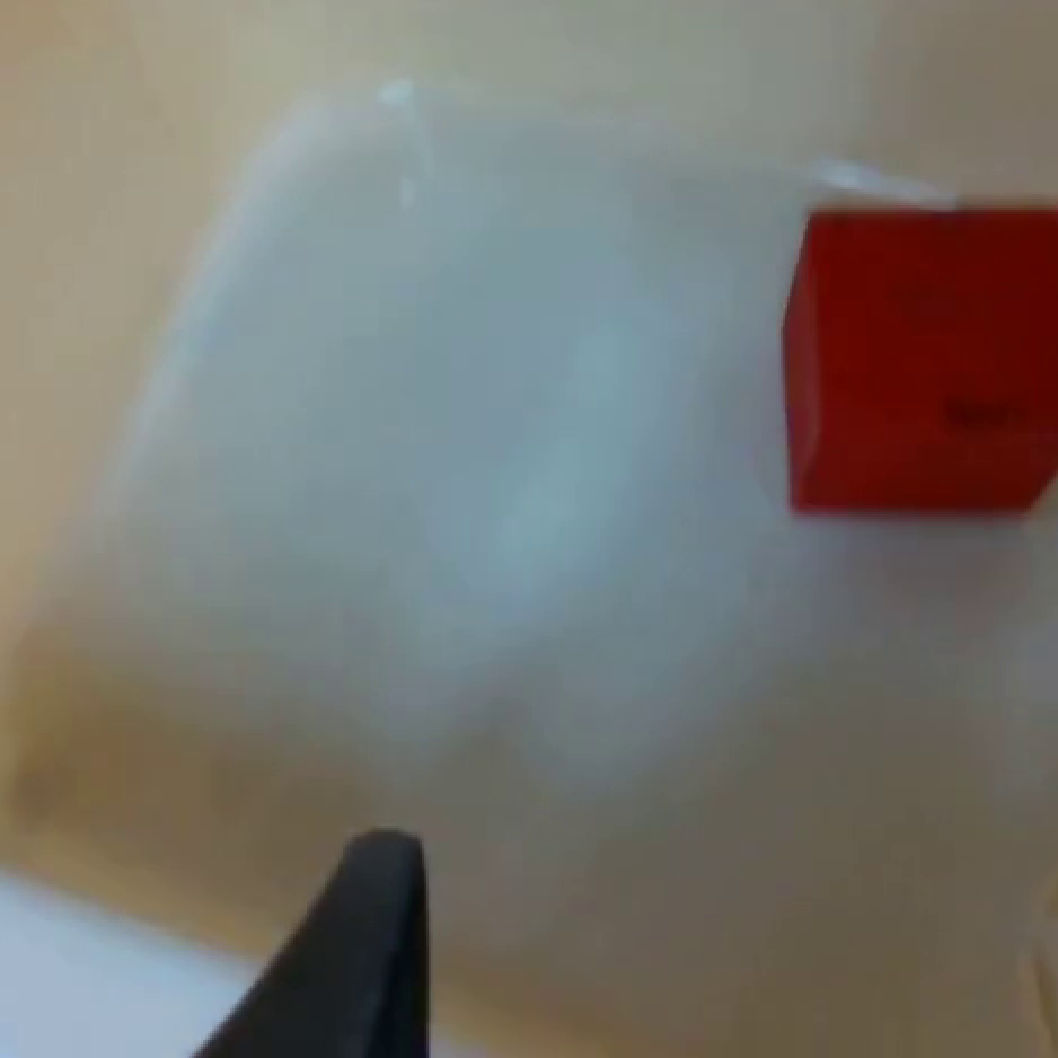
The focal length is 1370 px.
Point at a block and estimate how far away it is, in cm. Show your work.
Position in the image: (937, 359)
Edges: (939, 210), (939, 513)
Size in the image = 513 - 210 = 303 px
Real size ~ 6.0 cm
Distance from the camera = focal length * real size / size in the image = 1370 * 6.0 / 303 = 27.1 cm
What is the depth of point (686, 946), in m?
0.26
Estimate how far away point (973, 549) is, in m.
0.29
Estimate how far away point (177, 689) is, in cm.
29.4
